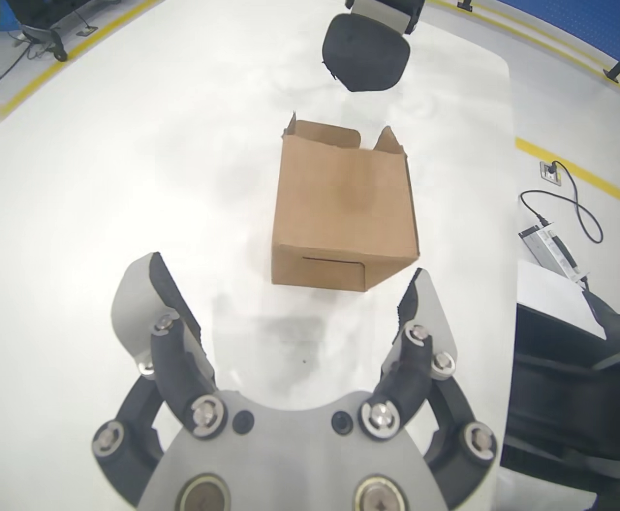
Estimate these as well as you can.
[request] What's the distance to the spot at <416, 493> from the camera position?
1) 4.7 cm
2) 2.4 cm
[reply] 1
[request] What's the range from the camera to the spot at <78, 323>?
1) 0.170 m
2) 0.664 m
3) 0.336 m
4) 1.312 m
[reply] 1
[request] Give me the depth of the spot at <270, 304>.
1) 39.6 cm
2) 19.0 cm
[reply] 2
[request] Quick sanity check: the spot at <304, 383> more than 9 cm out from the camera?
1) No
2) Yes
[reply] 2
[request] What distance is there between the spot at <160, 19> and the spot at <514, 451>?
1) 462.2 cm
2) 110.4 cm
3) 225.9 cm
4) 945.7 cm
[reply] 2
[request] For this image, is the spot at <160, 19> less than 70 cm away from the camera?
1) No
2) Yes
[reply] 2
